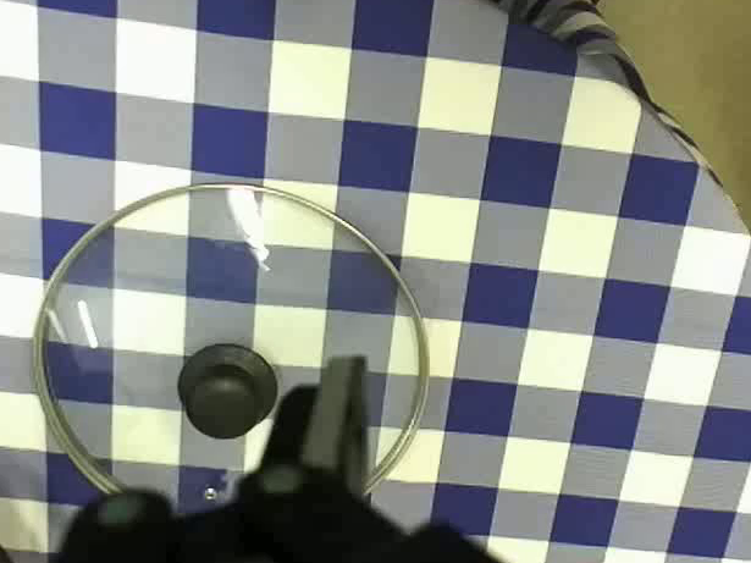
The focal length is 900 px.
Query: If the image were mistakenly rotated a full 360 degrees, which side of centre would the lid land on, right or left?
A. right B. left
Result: B
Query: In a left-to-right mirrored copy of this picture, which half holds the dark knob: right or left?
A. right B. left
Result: A
